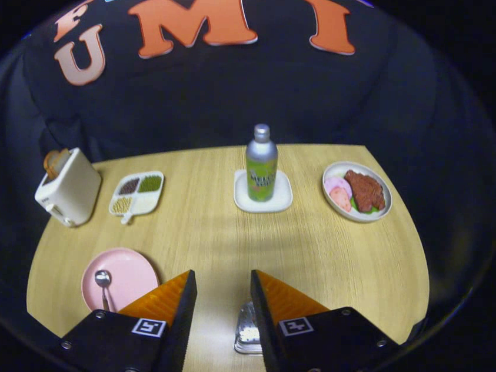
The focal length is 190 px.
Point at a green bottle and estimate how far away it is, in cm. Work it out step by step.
Position in the image: (262, 153)
Endpoints: (246, 162), (276, 162)
Apparent size = 276 - 246 = 30 px
Actual size: about 5.6 cm
Depth = focal length * actual size / apparent size = 190 * 5.6 / 30 = 35.5 cm
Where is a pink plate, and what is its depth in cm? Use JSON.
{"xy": [126, 263], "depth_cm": 35.8}
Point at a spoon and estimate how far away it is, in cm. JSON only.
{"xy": [102, 278], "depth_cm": 32.6}
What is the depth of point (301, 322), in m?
0.06
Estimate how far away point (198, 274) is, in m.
0.34
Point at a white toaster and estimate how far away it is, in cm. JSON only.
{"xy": [66, 196], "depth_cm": 38.0}
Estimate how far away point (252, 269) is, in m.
0.33
